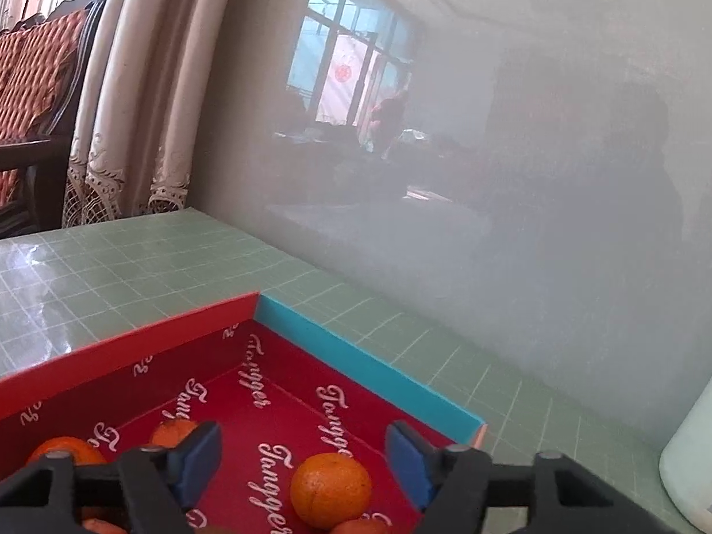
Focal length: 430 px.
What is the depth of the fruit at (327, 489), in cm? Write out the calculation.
Physical size ≈ 3.9 cm
Endpoints: (292, 505), (367, 472)
Size in pixels = √((367 - 292)² + (505 - 472)²) = 82 px
Depth = focal length × physical size / size in pixels = 430 × 3.9 / 82 = 20.5 cm
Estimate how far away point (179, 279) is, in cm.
40.4
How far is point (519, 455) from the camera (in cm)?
29.3
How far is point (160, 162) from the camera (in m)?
0.599
